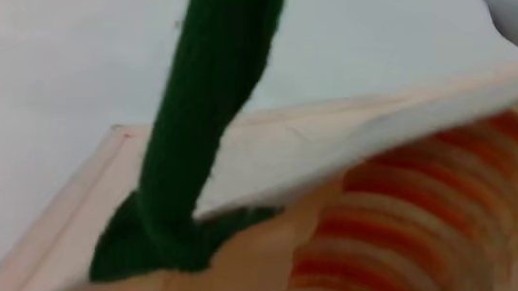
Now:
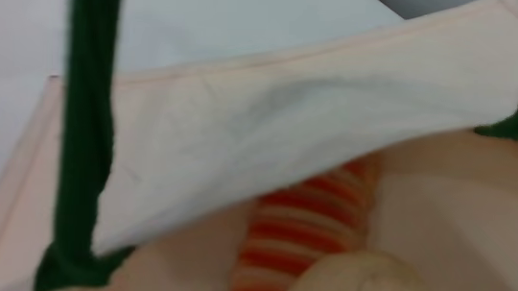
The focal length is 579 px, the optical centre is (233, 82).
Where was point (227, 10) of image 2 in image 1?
[337, 54]
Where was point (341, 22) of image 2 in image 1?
[477, 71]
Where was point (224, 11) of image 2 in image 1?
[333, 55]
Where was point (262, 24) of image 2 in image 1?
[379, 70]
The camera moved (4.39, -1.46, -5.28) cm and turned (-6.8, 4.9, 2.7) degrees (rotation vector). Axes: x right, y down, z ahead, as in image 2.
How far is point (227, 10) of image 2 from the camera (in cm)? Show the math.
Match in image 1: (337, 54)
Lens distortion: small
With the camera's turn undone = (337, 54) rotated by (6.8, -4.9, -2.7) degrees = (284, -19)
Shift in x = 284 - 227 = 57 px
Pixels from centre = 284 - 233 = 51 px
Depth = (focal length * move right - pixels from centre * move ahead) / shift = (579 * 4.39 - 51 * (-5.28)) / 57 = (2541.81 - (-269.28)) / 57 = 2811.09 / 57 = 49.3 cm
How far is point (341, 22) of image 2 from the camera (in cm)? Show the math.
Match in image 1: (477, 71)
Lens distortion: small
With the camera's turn undone = (477, 71) rotated by (6.8, -4.9, -2.7) degrees = (420, -7)
Shift in x = 420 - 341 = 79 px
Pixels from centre = 420 - 233 = 187 px
Depth = (focal length * move right - pixels from centre * move ahead) / shift = (579 * 4.39 - 187 * (-5.28)) / 79 = (2541.81 - (-987.36)) / 79 = 3529.17 / 79 = 44.7 cm
